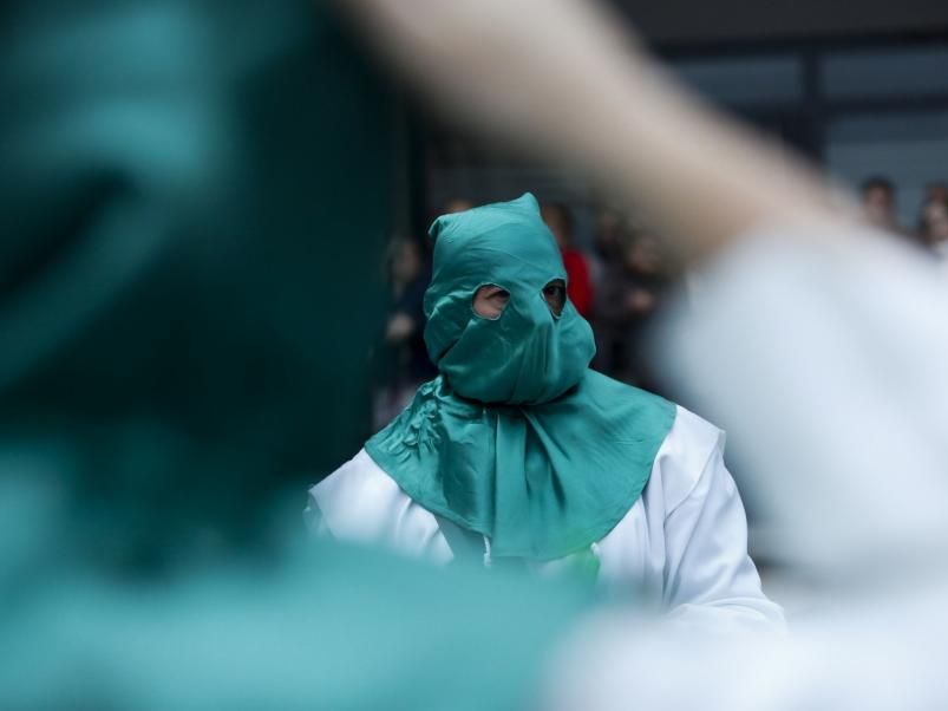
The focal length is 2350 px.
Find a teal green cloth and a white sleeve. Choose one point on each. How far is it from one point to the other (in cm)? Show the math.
Teal green cloth: pixel (518, 399), depth ~ 343.9 cm
White sleeve: pixel (712, 545), depth ~ 319.9 cm
Offset in the image plane ~ 32.6 cm
Depth offset = 343.9 - 319.9 = 24.0 cm
Straight-line distance = sqrt(offset in the image plane**2 + depth offset**2) = sqrt(32.6**2 + 24.0**2) = 40.5 cm
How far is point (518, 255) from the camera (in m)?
3.52
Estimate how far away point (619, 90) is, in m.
1.80
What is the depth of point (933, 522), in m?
1.81
